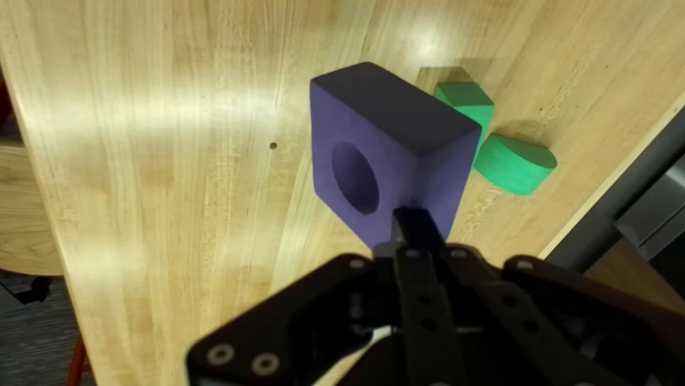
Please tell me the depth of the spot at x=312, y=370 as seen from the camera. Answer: The camera is 10.1 centimeters from the spot at x=312, y=370.
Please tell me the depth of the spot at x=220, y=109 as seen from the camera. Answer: The camera is 30.0 centimeters from the spot at x=220, y=109.
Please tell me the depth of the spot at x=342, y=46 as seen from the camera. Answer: The camera is 28.7 centimeters from the spot at x=342, y=46.
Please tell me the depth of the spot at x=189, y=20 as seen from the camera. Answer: The camera is 25.5 centimeters from the spot at x=189, y=20.
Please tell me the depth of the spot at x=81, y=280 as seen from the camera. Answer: The camera is 39.3 centimeters from the spot at x=81, y=280.
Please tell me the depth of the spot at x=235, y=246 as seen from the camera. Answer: The camera is 40.7 centimeters from the spot at x=235, y=246.
